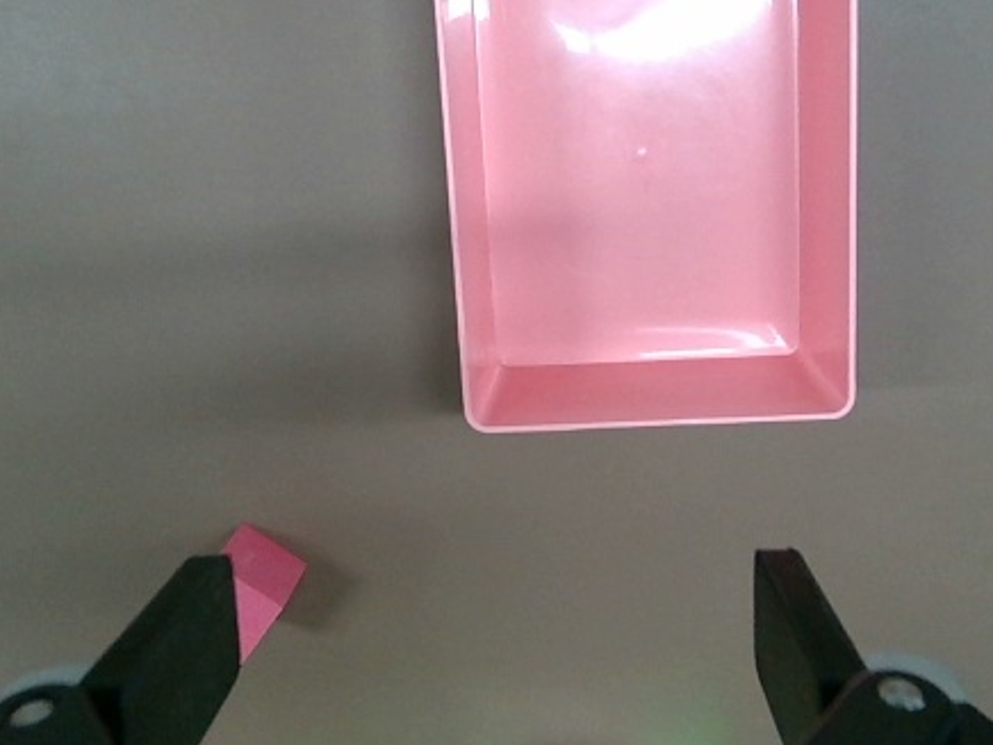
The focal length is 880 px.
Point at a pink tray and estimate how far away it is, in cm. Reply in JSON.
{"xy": [647, 44], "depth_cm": 60.1}
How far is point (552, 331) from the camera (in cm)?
64.2
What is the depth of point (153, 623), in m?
0.125
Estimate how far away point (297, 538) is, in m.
0.680
